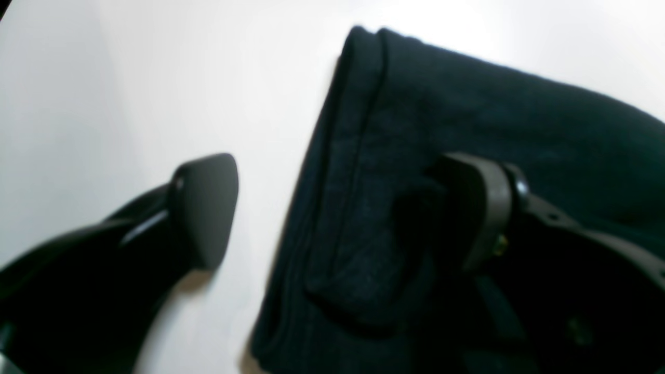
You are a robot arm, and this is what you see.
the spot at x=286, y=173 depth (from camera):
12.0 centimeters
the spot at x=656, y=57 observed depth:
13.5 centimeters
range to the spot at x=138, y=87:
12.5 centimeters
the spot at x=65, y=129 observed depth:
12.1 centimeters
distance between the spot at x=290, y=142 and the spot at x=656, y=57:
18.4 centimeters
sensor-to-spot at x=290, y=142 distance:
12.2 centimeters
